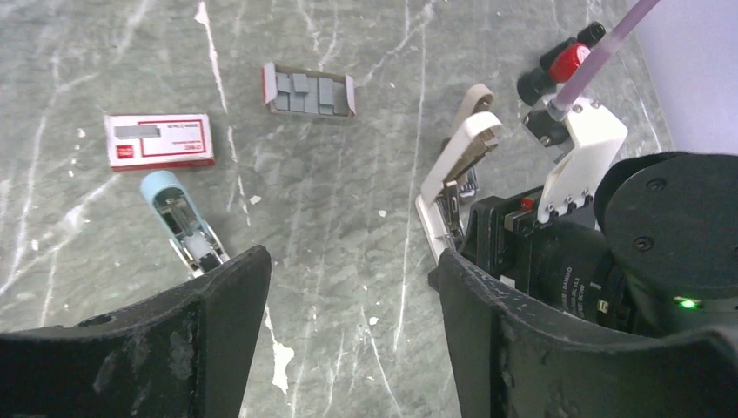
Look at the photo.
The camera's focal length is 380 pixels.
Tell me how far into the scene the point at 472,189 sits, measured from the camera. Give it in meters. 0.374 meters or so.
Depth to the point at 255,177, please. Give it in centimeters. About 30.8 centimeters.
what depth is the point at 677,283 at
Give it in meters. Around 0.131 meters.
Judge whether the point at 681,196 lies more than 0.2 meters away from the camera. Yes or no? No
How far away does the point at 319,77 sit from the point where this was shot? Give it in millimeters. Depth: 341 millimeters.
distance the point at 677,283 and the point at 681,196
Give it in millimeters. Straight line: 35 millimeters.
